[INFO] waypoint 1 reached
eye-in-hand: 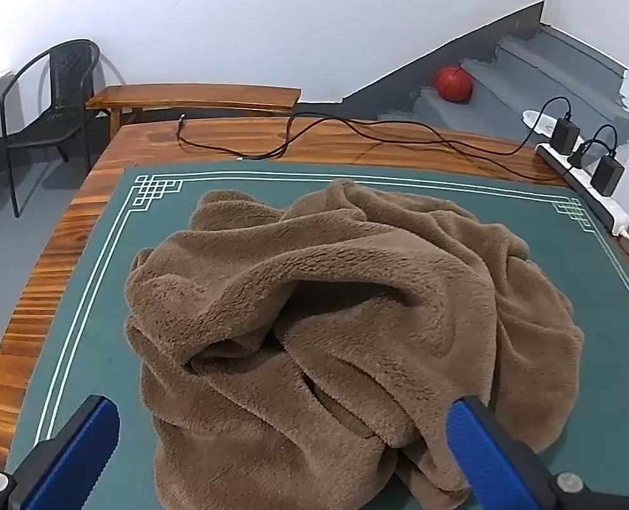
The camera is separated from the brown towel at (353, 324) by 8.1 inches.
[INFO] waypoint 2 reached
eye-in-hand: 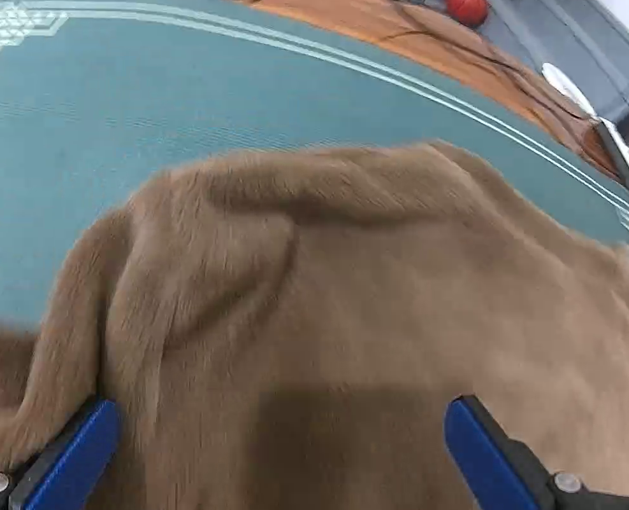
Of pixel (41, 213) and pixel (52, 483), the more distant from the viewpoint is pixel (41, 213).
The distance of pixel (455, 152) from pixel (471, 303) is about 2.3 inches.
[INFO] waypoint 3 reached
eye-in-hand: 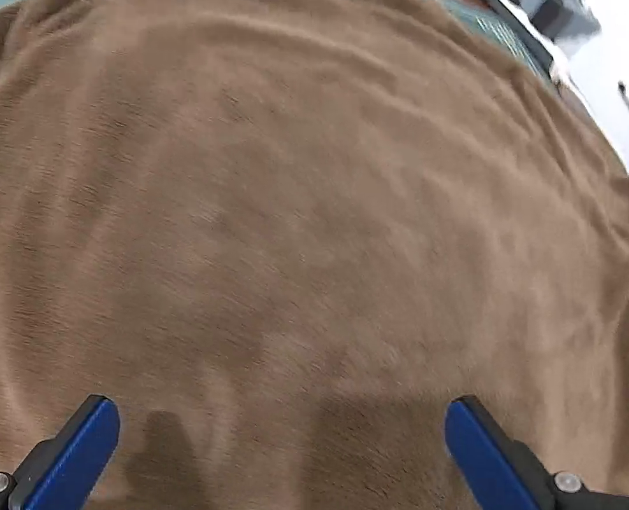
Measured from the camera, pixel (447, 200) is 9.0 inches away.
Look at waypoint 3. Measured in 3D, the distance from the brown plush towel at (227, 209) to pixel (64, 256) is 3.1 inches.
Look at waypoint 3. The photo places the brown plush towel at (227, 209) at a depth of 7.1 inches.
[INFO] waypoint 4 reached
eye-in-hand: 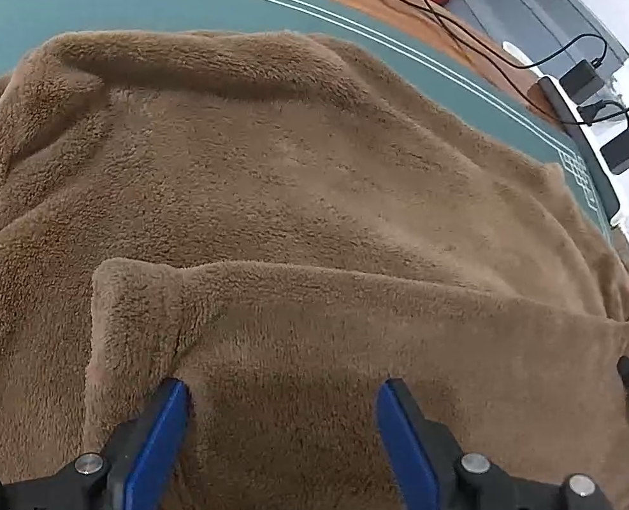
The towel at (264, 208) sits 6.0 inches from the camera.
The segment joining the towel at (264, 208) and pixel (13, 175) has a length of 3.8 inches.
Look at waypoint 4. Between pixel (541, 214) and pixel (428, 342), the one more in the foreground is pixel (428, 342).
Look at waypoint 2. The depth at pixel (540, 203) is 8.0 inches.
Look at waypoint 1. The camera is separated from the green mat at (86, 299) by 14.2 inches.
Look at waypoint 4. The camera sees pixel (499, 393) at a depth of 6.3 inches.
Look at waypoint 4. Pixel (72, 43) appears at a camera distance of 4.8 inches.
